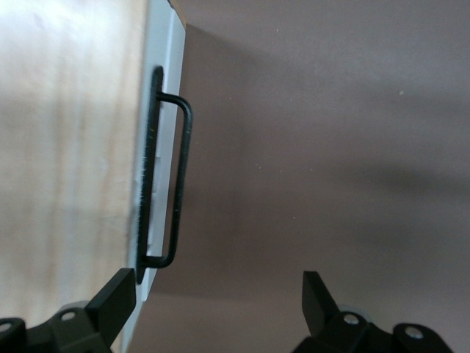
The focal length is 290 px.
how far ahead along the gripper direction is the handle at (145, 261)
3.0 in.
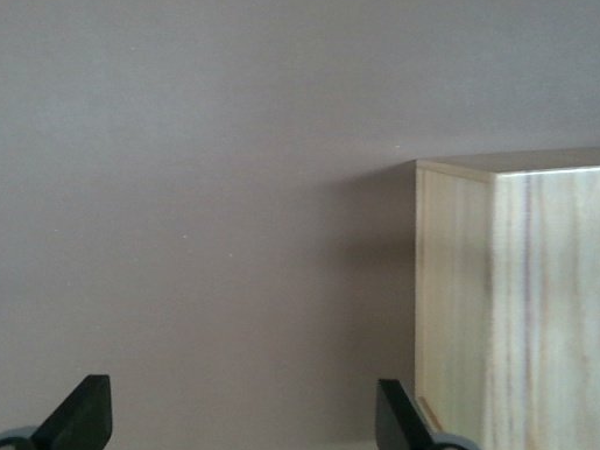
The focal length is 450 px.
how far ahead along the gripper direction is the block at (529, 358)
9.7 in.
